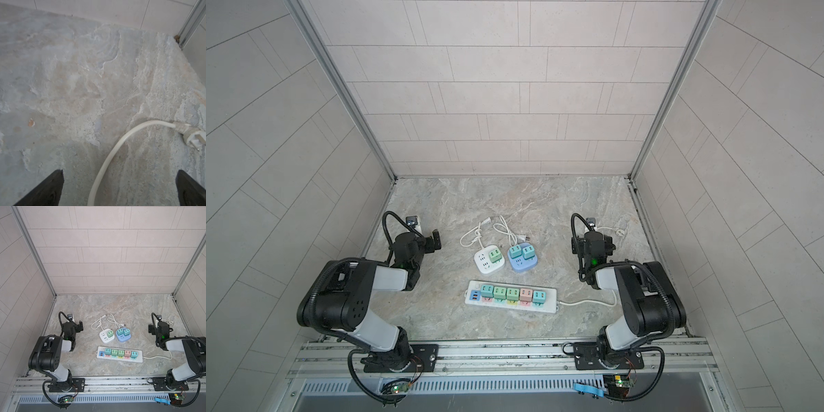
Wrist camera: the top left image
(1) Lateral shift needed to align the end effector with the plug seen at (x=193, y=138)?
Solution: right 11.5 cm
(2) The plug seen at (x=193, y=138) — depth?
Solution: about 17.0 cm
